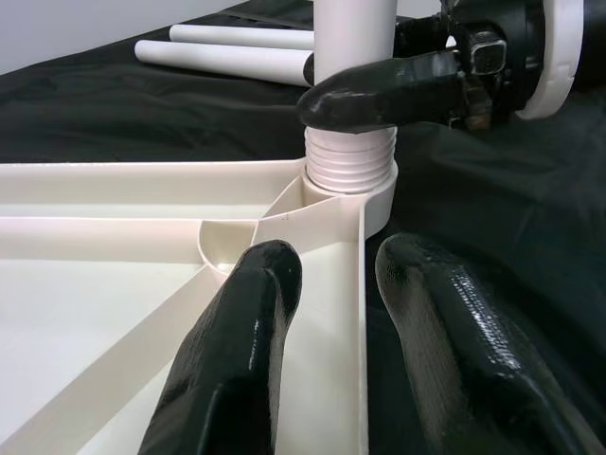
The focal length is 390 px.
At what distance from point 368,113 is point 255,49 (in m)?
0.259

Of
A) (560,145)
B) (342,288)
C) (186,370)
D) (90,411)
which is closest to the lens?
(186,370)

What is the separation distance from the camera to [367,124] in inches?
6.30

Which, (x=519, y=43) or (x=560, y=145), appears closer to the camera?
(x=519, y=43)

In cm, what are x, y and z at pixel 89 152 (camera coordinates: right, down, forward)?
(-15.6, -5.3, 27.7)

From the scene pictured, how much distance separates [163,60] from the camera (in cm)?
41.5

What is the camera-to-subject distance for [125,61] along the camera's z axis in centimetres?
43.0

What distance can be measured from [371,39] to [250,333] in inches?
5.48

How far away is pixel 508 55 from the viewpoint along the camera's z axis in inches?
5.50

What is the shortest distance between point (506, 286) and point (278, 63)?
27.7 cm

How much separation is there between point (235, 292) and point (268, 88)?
0.319 m

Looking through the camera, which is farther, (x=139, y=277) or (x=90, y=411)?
(x=139, y=277)

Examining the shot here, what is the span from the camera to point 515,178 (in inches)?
9.27

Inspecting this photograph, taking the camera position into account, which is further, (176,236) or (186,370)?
(176,236)

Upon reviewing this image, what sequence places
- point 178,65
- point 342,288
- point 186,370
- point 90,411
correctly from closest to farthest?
point 186,370 → point 90,411 → point 342,288 → point 178,65

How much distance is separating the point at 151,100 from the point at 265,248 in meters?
0.308

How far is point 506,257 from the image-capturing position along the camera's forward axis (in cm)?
19.1

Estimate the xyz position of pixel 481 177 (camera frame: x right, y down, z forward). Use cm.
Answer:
(10.9, -3.0, 23.8)

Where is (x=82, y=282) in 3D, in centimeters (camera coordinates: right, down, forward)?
(-11.4, 2.9, 19.7)

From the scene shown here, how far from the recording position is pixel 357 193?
18.9 cm

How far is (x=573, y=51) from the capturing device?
133 mm

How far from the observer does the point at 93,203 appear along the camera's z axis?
8.89 inches

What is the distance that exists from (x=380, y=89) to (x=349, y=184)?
50 mm
